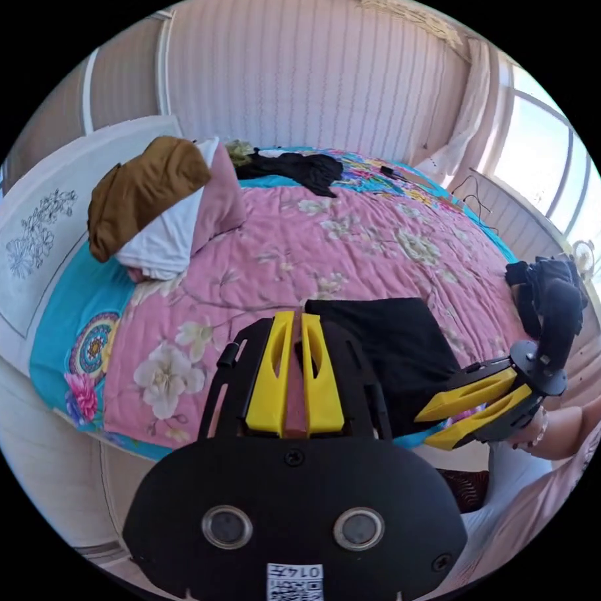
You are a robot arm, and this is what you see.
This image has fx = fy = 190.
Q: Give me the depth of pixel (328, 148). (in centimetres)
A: 150.4 cm.
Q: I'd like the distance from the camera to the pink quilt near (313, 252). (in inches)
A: 18.1 in.
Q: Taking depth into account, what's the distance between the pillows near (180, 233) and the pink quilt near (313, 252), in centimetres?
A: 32.5 cm.
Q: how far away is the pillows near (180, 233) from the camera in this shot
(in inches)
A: 14.4 in.
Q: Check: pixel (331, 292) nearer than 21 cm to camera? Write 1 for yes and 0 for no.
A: 0
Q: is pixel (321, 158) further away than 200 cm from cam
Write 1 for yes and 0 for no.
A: 0
